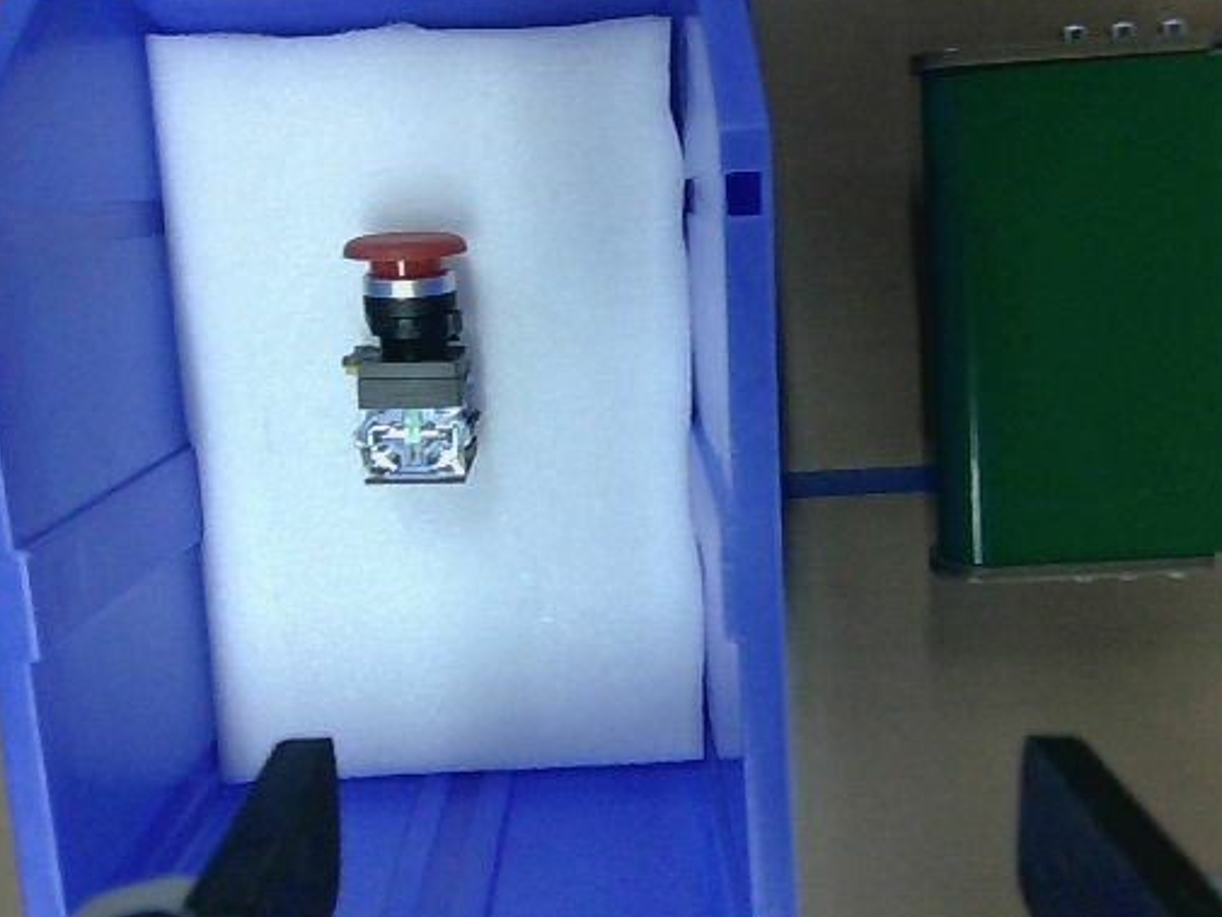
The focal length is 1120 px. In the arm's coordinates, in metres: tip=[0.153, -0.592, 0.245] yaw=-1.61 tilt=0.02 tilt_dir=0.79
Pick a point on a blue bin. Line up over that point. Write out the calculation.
Blue bin: at (39, 177)
Spot straight below the gripper: (652, 461)
Gap right in the image ~ -0.165 m
Gap up in the image ~ 0.094 m
Image right, in the arm's axes = (cos(yaw), sin(yaw)) = (cos(-1.61), sin(-1.61)) = (-0.039, -0.999)
Image up, in the arm's axes = (-sin(yaw), cos(yaw)) = (0.999, -0.039)
Move = gap right * image right + gap up * image up = -0.165 * (-0.039, -0.999) + 0.094 * (0.999, -0.039) = (0.100, 0.161) m
Goal = tip + move = (0.153, -0.592) + (0.100, 0.161) = (0.253, -0.431) m
Length of the move = sqrt(0.100**2 + 0.161**2) = 0.190 m
Lined up before moving (within 0.02 m)? 0.190 >= 0.02, so no
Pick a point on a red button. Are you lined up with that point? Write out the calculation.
Red button: at (398, 255)
Spot straight below the gripper: (652, 461)
Gap right in the image ~ -0.077 m
Gap up in the image ~ 0.071 m
Image right, in the arm's axes = (cos(yaw), sin(yaw)) = (cos(-1.61), sin(-1.61)) = (-0.039, -0.999)
Image up, in the arm's axes = (-sin(yaw), cos(yaw)) = (0.999, -0.039)
Move = gap right * image right + gap up * image up = -0.077 * (-0.039, -0.999) + 0.071 * (0.999, -0.039) = (0.074, 0.074) m
Goal = tip + move = (0.153, -0.592) + (0.074, 0.074) = (0.227, -0.518) m
Length of the move = sqrt(0.074**2 + 0.074**2) = 0.105 m
Lined up (within 0.02 m)? 0.105 >= 0.02, so no
